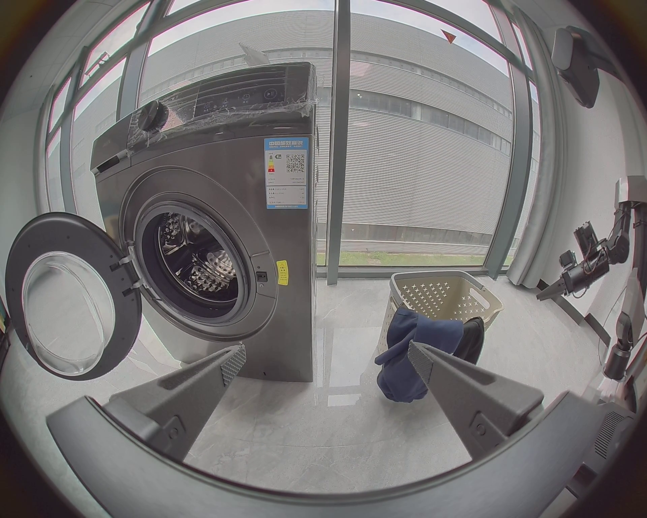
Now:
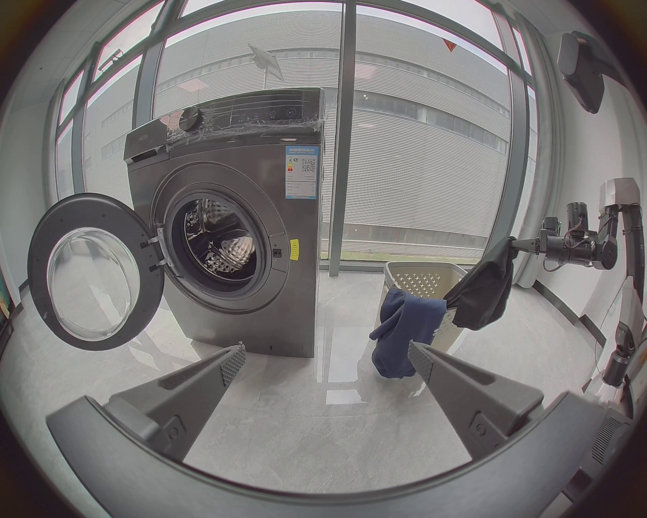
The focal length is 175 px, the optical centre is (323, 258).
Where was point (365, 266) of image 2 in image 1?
[365, 272]
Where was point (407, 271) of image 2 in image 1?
[414, 282]
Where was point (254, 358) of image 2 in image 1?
[248, 383]
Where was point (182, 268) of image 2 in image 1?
[159, 291]
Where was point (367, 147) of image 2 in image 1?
[363, 146]
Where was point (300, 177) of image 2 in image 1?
[285, 180]
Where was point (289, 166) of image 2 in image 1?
[270, 166]
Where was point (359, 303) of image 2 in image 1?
[360, 314]
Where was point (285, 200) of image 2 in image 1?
[266, 211]
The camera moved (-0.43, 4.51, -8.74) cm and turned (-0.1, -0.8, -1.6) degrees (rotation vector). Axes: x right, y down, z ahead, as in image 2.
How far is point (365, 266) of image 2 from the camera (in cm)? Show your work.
In image 1: (365, 272)
Lens distortion: small
With the camera's turn undone = (365, 272) rotated by (0.1, 0.8, 1.6) degrees = (367, 273)
Parallax in y = 273 - 266 = 7 px, too small to triangulate
Estimated depth ≈ 126.8 cm
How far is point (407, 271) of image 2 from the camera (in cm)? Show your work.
In image 1: (414, 282)
Lens distortion: too large to triangulate
Estimated depth ≈ 69.4 cm
